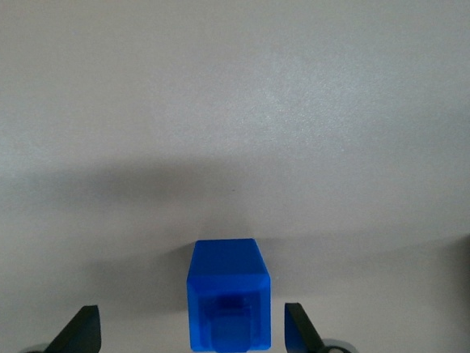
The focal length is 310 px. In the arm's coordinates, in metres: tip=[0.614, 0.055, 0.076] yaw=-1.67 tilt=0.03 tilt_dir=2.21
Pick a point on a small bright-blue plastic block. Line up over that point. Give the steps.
Small bright-blue plastic block: at (228, 283)
Where the gripper would land: (197, 286)
Offset right in the picture ≈ 0.017 m
Offset up in the picture ≈ 0.001 m
Picture right, in the arm's axes = (cos(yaw), sin(yaw)) = (cos(-1.67), sin(-1.67)) = (-0.099, -0.995)
Picture up, in the arm's axes = (-sin(yaw), cos(yaw)) = (0.995, -0.099)
Move = offset right × picture right + offset up × picture up = 0.017 × (-0.099, -0.995) + 0.001 × (0.995, -0.099) = (-0.001, -0.017) m
Target = tip + move = (0.614, 0.055) + (-0.001, -0.017) = (0.613, 0.038) m
Distance to move = √((-0.001)² + (-0.017)²) = 0.017 m
Lined up to begin with (within 0.02 m)? 0.017 < 0.02, so yes
